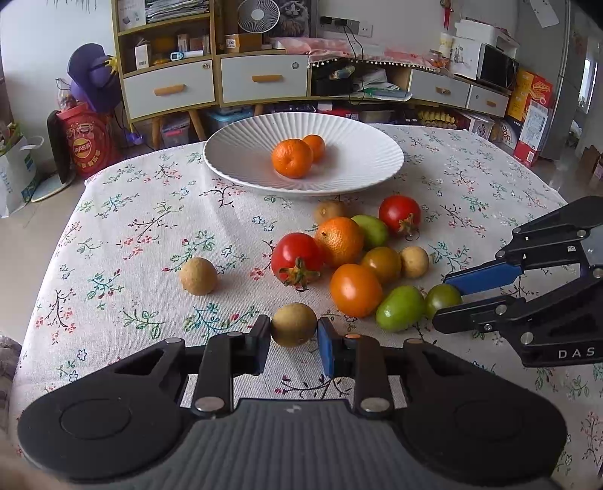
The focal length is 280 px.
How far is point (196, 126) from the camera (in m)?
1.043
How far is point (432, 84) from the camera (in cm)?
111.9
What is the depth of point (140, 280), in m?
0.196
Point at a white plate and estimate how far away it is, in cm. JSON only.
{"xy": [234, 158], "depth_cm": 27.3}
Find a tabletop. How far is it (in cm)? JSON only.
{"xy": [132, 241], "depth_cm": 22.6}
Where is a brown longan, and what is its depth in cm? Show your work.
Location: (294, 324)
Edges: (294, 302), (294, 346)
Apparent size = 346 - 302 = 44 px
True size ≈ 2.4 cm
Depth = focal length × true size / apparent size = 280 × 2.4 / 44 = 15.3 cm
